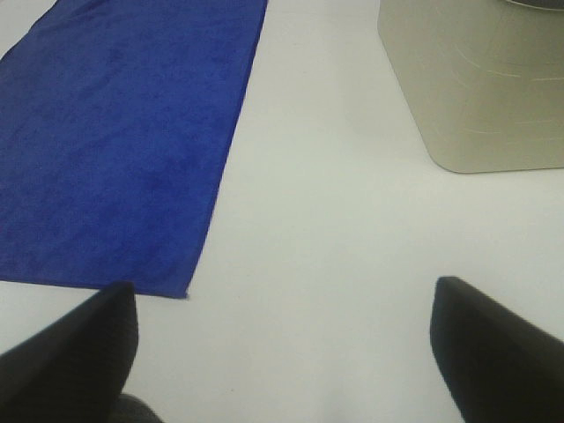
Q1. To line the hand up with the beige bin @ (476, 89), how far left or right, and how far up or down?
1. right 0.171 metres / up 0.022 metres
2. left 0.171 metres / down 0.022 metres
3. left 0.171 metres / up 0.022 metres
4. right 0.171 metres / down 0.022 metres
A1. 1

Q2. Tool tip moves 0.2 metres along its heading. Still short of the beige bin @ (476, 89) afterwards?
1. Yes
2. No
A2. 1

